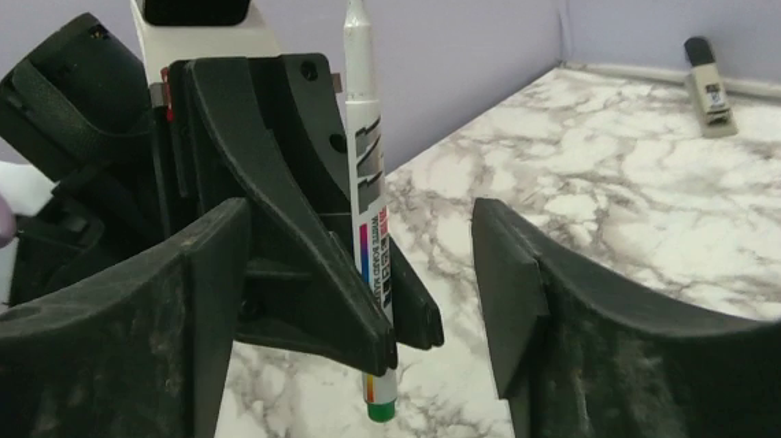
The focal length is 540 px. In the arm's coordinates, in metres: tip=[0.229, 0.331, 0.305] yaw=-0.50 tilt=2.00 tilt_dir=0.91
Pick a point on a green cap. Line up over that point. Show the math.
Green cap: pixel (378, 412)
Where the gripper would land: (381, 254)
Error right in the picture ~ -0.017 m
Error up in the picture ~ -0.012 m
Picture right, in the arm's axes = (cos(yaw), sin(yaw)) = (cos(-0.50), sin(-0.50)) = (0.878, -0.479)
Picture up, in the arm's axes = (-sin(yaw), cos(yaw)) = (0.479, 0.878)
Move = error right * picture right + error up * picture up = -0.017 * (0.878, -0.479) + (-0.012) * (0.479, 0.878) = (-0.021, -0.002) m
Goal = tip + move = (0.229, 0.331) + (-0.021, -0.002) = (0.208, 0.329) m
Length of the move = sqrt((-0.021)**2 + (-0.002)**2) = 0.021 m
Lined up before the move (within 0.02 m)? 0.021 >= 0.02, so no
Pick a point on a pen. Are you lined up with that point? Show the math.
Pen: pixel (363, 106)
Where the gripper would land: (381, 254)
Error right in the picture ~ 0.009 m (measured in the arm's xy plane; from this camera angle, the point appears left of the landing spot)
Error up in the picture ~ 0.013 m
Picture right, in the arm's axes = (cos(yaw), sin(yaw)) = (cos(-0.50), sin(-0.50)) = (0.878, -0.479)
Picture up, in the arm's axes = (-sin(yaw), cos(yaw)) = (0.479, 0.878)
Move = error right * picture right + error up * picture up = 0.009 * (0.878, -0.479) + 0.013 * (0.479, 0.878) = (0.014, 0.007) m
Goal = tip + move = (0.229, 0.331) + (0.014, 0.007) = (0.243, 0.338) m
Length of the move = sqrt(0.014**2 + 0.007**2) = 0.016 m
Lined up (within 0.02 m)? 0.016 < 0.02, so yes
